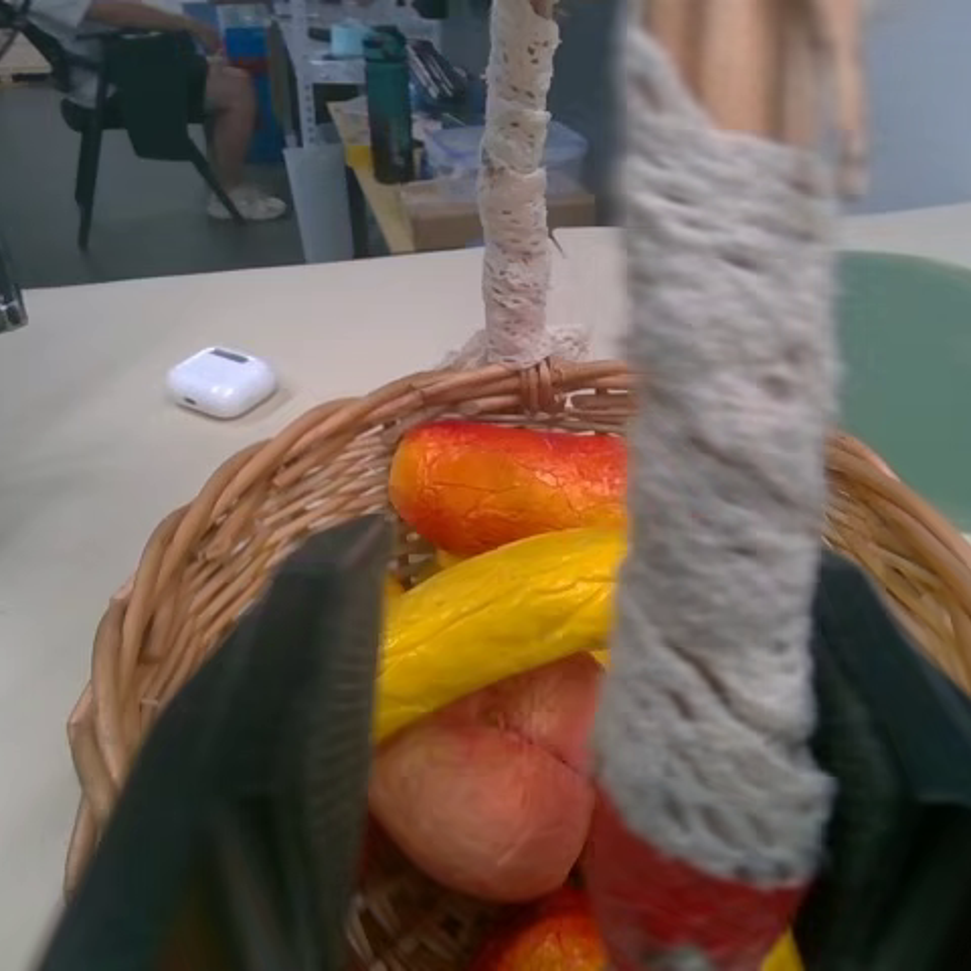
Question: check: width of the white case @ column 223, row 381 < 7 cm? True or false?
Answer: True

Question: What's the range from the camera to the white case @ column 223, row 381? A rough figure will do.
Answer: Depth: 43 cm.

